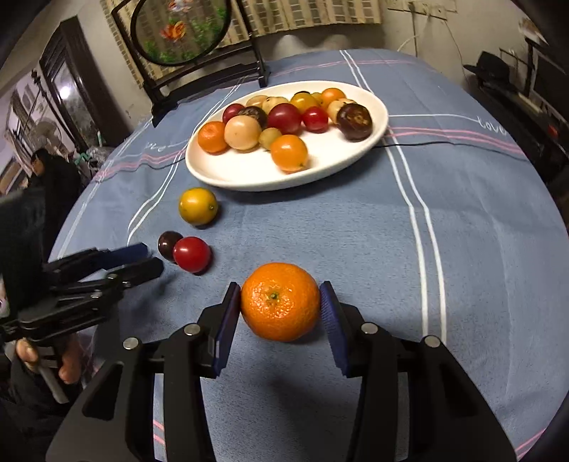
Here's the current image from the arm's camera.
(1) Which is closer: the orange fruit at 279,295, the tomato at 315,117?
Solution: the orange fruit
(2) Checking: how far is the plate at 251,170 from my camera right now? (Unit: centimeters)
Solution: 23.4 centimeters
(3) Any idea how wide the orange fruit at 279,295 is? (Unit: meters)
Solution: 0.041 meters
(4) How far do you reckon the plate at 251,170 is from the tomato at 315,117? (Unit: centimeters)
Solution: 9.9 centimeters
